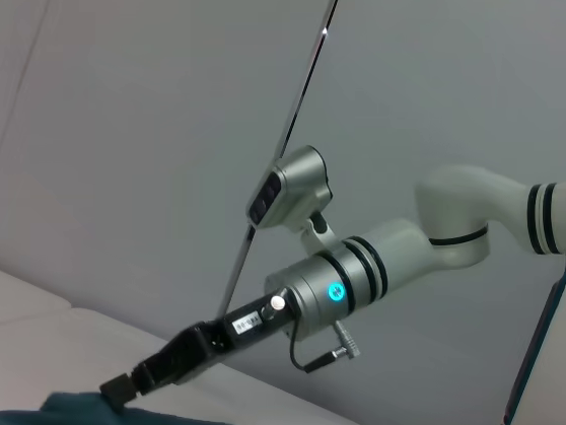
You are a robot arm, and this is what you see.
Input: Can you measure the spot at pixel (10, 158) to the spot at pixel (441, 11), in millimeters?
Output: 596
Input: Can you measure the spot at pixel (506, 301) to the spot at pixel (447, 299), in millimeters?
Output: 65
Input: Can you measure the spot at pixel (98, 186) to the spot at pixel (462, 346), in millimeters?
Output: 508
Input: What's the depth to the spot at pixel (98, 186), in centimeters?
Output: 83.2
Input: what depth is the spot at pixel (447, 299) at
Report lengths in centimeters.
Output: 73.3
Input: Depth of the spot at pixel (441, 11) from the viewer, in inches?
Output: 28.7
